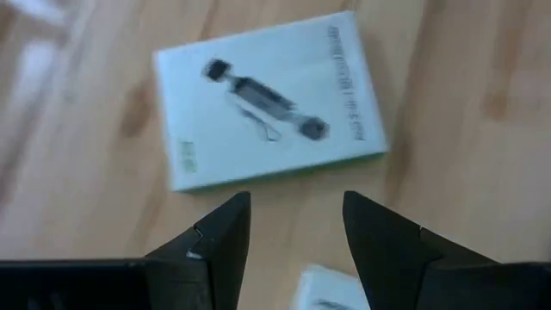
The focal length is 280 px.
the green-edged box at (268, 103) z-depth = 15 cm
the surface at (376, 137) camera distance = 15 cm
farther from viewpoint the surface at (331, 289) vs the surface at (182, 212) = the surface at (182, 212)
sensor-to-surface at (60, 15) distance = 19 cm
lens-to-surface at (476, 102) distance = 16 cm
the surface at (89, 26) compared to the surface at (342, 78), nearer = the surface at (342, 78)
